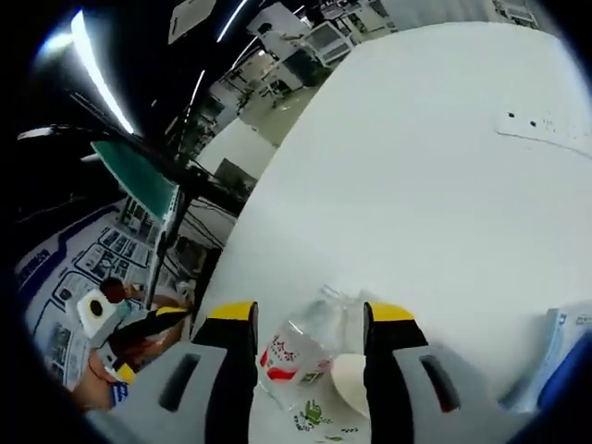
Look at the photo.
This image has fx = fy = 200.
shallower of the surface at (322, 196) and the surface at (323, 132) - The surface at (322, 196).
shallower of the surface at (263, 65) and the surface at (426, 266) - The surface at (426, 266).
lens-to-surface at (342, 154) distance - 0.29m.
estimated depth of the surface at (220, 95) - 4.13m.
